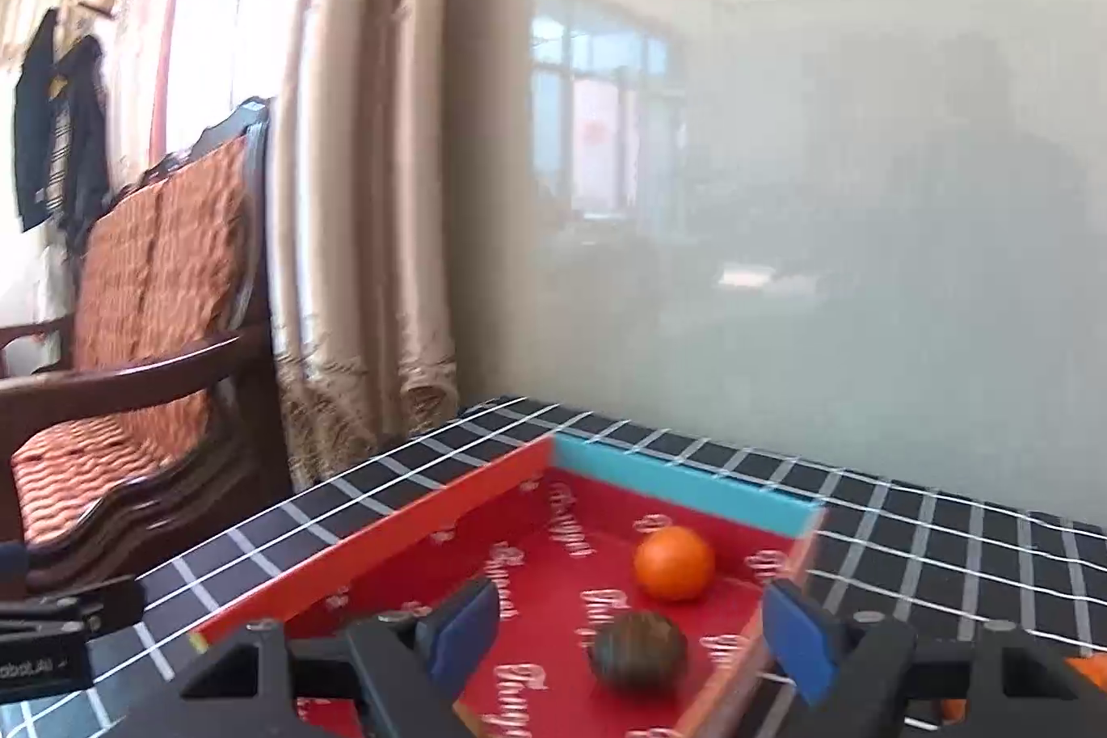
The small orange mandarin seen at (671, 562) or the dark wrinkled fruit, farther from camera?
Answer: the small orange mandarin
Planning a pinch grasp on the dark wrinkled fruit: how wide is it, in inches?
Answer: 1.5 inches
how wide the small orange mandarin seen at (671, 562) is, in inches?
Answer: 1.5 inches
